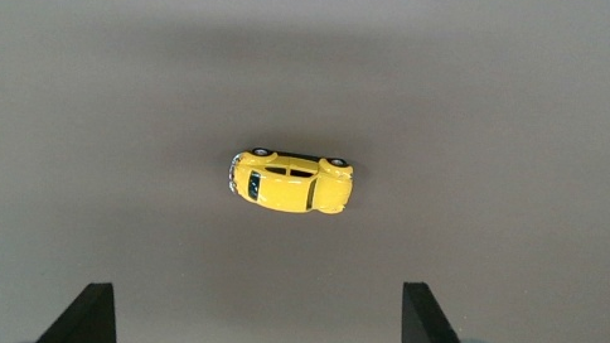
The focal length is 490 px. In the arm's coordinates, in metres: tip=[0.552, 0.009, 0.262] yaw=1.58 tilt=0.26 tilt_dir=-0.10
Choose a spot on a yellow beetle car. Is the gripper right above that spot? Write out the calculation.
Yellow beetle car: pixel (291, 183)
Going straight down, the gripper lands at: (286, 72)
Error right in the image ≈ 0.003 m
Error up in the image ≈ -0.086 m
Image right, in the arm's axes = (cos(yaw), sin(yaw)) = (cos(1.58), sin(1.58)) = (-0.009, 1.000)
Image up, in the arm's axes = (-sin(yaw), cos(yaw)) = (-1.000, -0.009)
Move = error right × image right + error up × image up = 0.003 × (-0.009, 1.000) + (-0.086) × (-1.000, -0.009) = (0.086, 0.004) m
New position = tip + move = (0.552, 0.009) + (0.086, 0.004) = (0.638, 0.013) m
Length of the move = √(0.086² + 0.004²) = 0.086 m
Lined up (within 0.02 m)? 0.086 ≥ 0.02, so no
